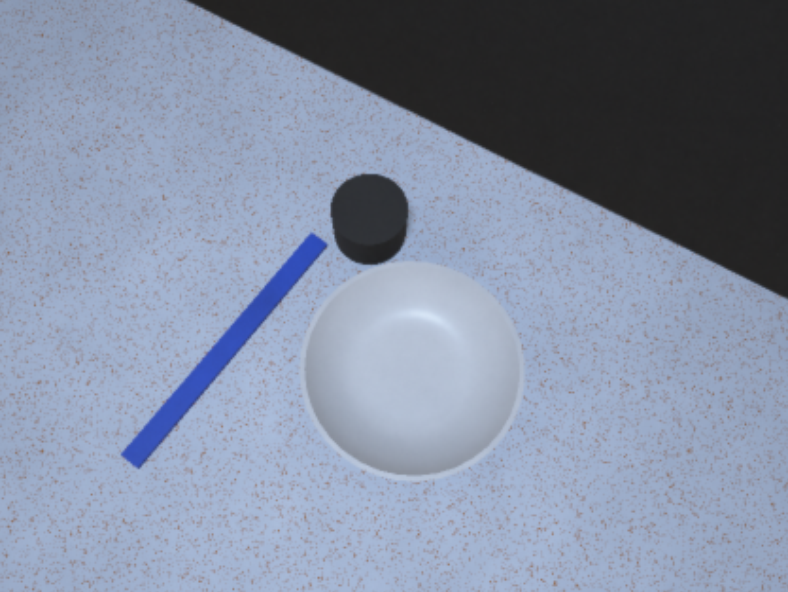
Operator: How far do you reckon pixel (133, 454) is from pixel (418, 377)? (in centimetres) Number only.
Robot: 17
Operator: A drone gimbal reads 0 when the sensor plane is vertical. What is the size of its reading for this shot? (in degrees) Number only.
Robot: 70
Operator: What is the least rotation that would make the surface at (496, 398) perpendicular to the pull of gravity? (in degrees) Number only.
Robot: 43
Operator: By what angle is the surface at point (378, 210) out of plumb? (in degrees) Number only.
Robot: 90
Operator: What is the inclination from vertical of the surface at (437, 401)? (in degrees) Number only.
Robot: 90
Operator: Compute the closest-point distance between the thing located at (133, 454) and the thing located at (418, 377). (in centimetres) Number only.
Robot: 4
